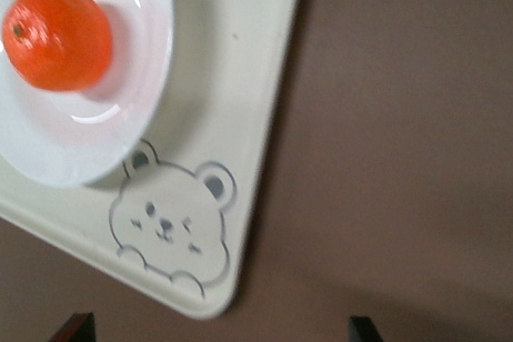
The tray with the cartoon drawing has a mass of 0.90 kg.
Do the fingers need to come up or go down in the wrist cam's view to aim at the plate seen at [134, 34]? up
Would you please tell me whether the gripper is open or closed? It is open.
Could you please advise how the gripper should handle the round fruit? Grip it gently around its sides so that it isn't squashed or bruised.
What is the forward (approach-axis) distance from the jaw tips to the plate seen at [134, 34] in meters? about 0.18 m
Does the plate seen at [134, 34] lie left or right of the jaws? left
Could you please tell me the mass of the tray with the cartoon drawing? The tray has a mass of 0.90 kg.
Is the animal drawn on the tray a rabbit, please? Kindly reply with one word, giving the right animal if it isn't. Bear
